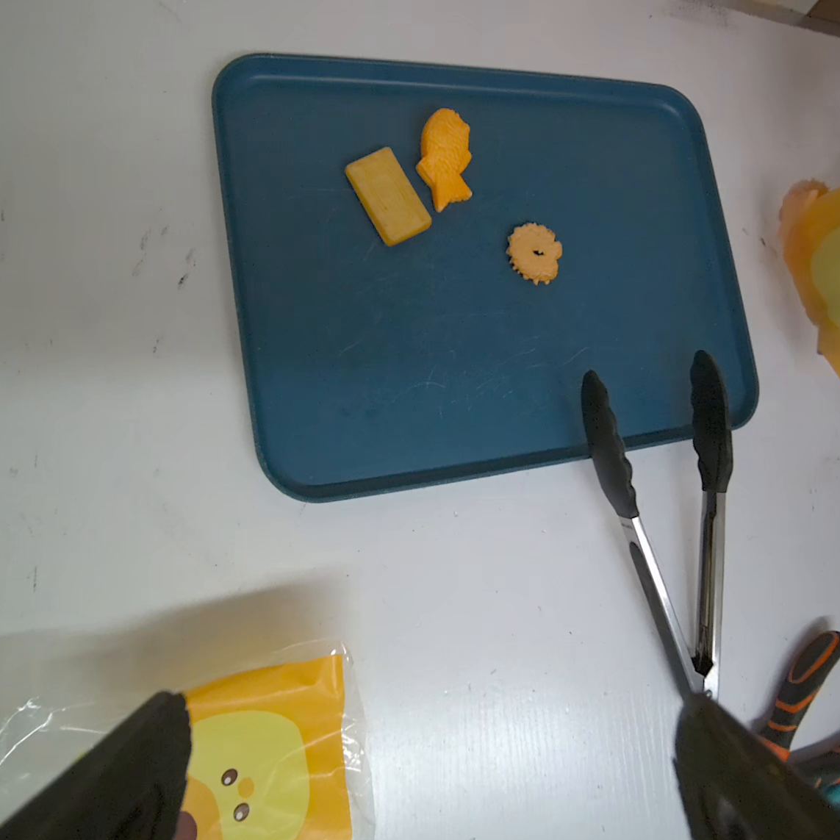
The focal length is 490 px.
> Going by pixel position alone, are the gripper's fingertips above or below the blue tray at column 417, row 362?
Below
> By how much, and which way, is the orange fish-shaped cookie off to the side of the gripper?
Right by 0.7 cm
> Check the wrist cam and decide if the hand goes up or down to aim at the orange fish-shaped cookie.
Up
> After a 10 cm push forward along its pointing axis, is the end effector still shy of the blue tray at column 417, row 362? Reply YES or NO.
YES
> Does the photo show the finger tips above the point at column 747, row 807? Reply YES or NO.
YES
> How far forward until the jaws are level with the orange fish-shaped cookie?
Approx. 31.1 cm
